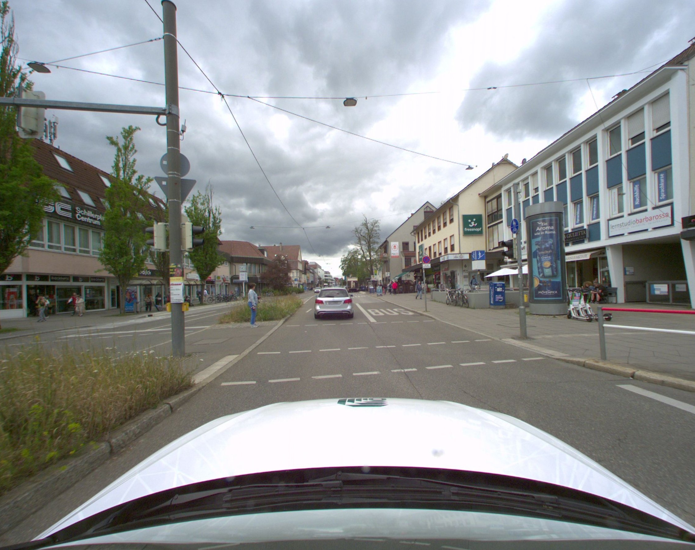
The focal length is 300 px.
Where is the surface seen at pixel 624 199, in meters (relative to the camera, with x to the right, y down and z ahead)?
(13.97, -3.73, 14.61)

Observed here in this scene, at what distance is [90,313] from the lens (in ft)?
82.2

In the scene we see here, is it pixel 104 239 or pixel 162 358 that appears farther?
pixel 104 239

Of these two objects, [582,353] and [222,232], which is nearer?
[582,353]

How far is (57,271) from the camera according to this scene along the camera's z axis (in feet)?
75.2

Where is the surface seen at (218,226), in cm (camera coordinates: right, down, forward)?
(-1464, -541, 3496)

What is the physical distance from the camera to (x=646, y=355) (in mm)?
5367

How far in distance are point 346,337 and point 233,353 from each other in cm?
305

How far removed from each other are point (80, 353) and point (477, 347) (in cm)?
700

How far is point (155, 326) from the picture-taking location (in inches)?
561

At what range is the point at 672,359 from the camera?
16.6ft

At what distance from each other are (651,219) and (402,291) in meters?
30.0

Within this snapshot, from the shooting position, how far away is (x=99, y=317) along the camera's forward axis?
2153cm

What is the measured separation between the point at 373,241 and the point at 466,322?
47.7 metres

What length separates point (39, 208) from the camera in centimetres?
1551

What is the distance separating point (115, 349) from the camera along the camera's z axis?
322cm

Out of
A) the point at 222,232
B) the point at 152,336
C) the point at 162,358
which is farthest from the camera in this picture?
the point at 222,232

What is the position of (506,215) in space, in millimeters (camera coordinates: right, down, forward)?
(13896, -5094, 25718)

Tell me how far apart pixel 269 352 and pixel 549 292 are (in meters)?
11.8

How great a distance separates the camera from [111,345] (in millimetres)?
3749

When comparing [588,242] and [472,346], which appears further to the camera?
[588,242]

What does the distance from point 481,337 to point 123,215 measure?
26.1 metres

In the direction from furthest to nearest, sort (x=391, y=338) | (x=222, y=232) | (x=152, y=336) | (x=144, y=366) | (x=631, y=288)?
(x=222, y=232)
(x=631, y=288)
(x=152, y=336)
(x=391, y=338)
(x=144, y=366)
